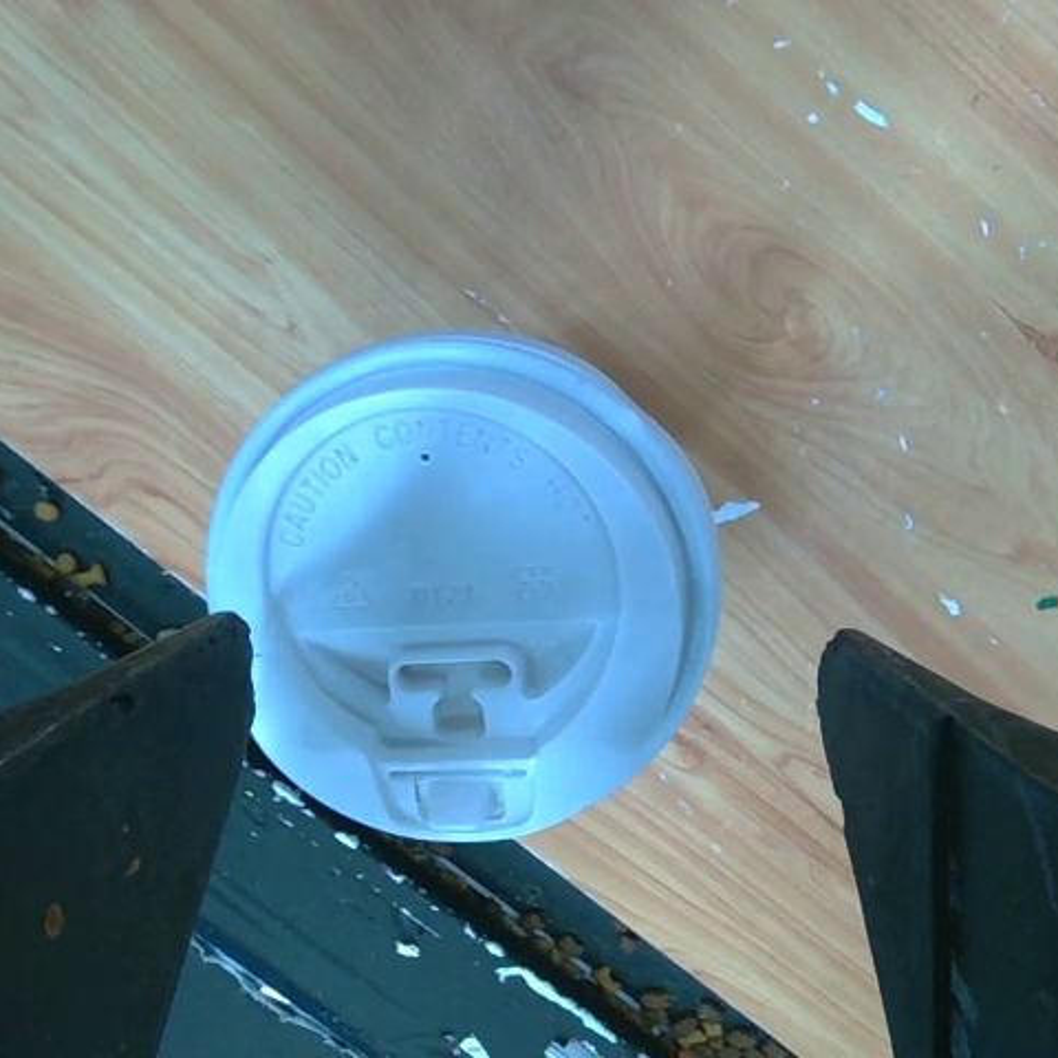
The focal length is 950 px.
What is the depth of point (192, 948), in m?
0.30
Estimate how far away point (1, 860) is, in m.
0.08
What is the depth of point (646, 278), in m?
0.24
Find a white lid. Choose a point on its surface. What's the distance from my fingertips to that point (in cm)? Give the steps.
Where the fingertips would meet: pixel (532, 638), depth ≈ 14.9 cm
White lid: pixel (466, 574), depth ≈ 15.2 cm
Forward = object depth − fingertip depth = 15.2 − 14.9 = 0.3 cm
Right of the fingertips ≈ -1.1 cm
Down from the fingertips ≈ -1.0 cm
Distance = √(forward² + right² + down²) = √(0.3² + (-1.1)² + (-1.0)²) = 1.5 cm
